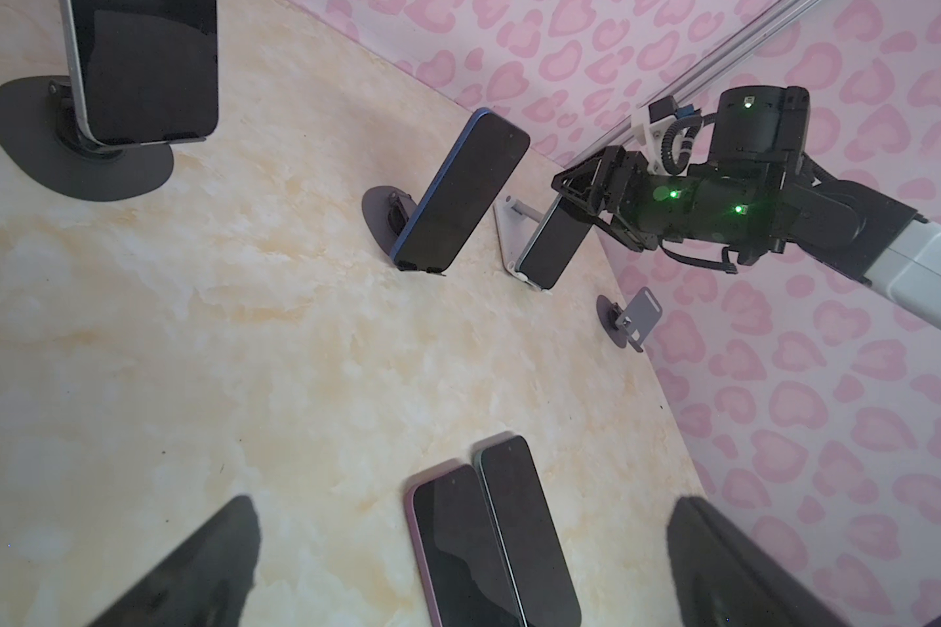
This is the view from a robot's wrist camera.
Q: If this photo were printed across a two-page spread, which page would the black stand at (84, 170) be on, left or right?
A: left
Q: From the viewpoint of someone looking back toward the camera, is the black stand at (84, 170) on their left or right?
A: right
